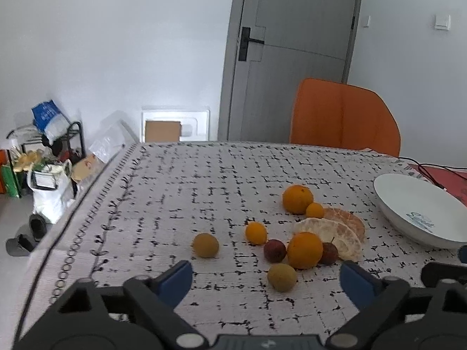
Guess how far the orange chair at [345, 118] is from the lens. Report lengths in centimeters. approx. 91.5 cm
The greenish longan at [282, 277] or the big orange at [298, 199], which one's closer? the greenish longan
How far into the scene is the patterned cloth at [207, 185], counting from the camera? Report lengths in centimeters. approx. 38.9 cm
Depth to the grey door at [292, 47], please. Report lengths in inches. approx. 60.5 in
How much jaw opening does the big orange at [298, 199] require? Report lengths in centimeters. approx. 4.3 cm
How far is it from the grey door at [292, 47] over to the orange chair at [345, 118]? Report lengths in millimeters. approx. 957 mm
